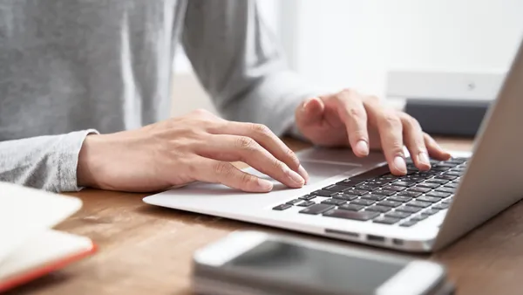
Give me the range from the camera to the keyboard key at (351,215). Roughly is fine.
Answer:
Estimated at 75cm.
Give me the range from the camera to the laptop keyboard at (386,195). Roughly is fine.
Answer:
Estimated at 81cm.
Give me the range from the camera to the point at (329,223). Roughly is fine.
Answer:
Estimated at 74cm.
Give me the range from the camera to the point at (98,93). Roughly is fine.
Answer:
Estimated at 115cm.
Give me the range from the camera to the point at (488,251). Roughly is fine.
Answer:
Estimated at 72cm.
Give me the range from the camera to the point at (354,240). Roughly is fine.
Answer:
Estimated at 72cm.
